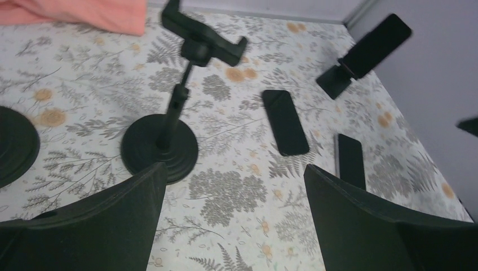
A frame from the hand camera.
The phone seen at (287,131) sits 0.482 m from the camera.
